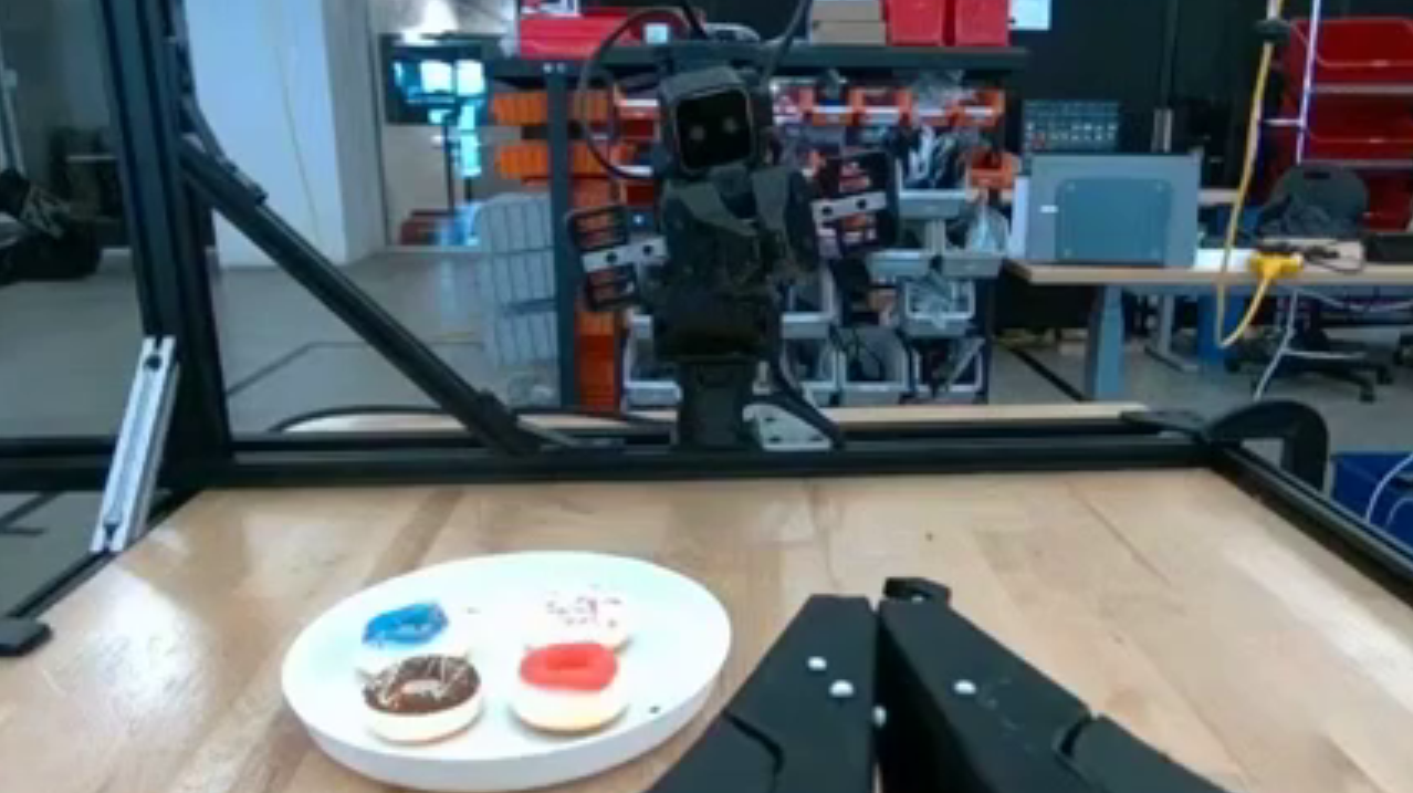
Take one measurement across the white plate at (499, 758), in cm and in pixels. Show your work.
Physical span ≈ 18.4 cm
Edges: (283, 691), (726, 654)
Span in pixels = √((726 − 283)² + (691 − 654)²) = 445 px
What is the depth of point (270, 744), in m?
0.44
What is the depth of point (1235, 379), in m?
3.58
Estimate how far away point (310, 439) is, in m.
0.80
